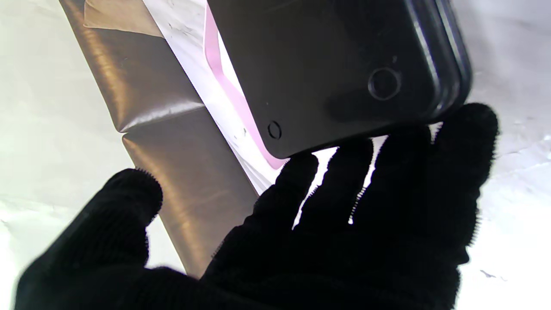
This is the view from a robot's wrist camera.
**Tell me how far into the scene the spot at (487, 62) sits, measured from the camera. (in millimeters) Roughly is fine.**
About 124 millimeters.

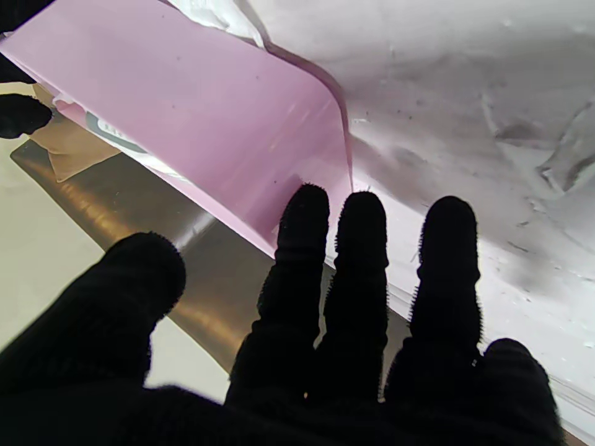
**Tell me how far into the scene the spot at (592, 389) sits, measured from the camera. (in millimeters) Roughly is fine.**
About 201 millimeters.

